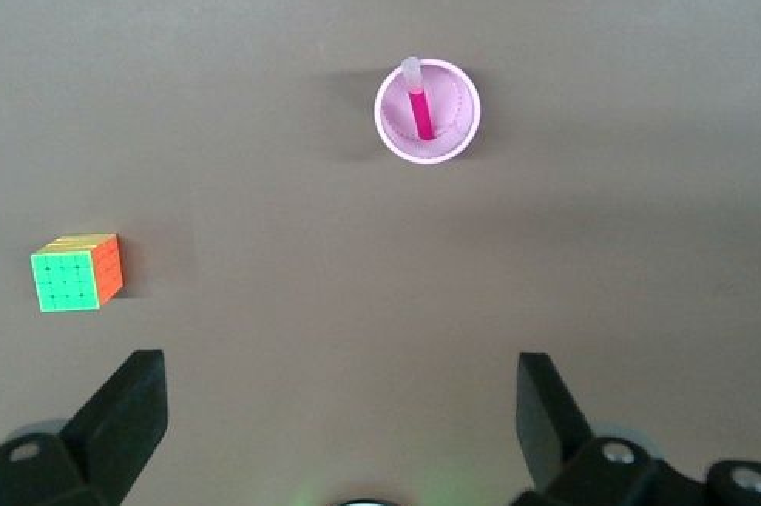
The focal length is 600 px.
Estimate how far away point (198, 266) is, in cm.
64.3
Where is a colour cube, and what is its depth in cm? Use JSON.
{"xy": [77, 269], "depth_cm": 58.7}
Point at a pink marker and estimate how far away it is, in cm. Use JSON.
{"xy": [411, 65], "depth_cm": 49.1}
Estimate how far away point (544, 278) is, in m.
0.64
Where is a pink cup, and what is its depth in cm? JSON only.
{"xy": [453, 94], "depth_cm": 59.2}
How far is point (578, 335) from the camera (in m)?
0.65
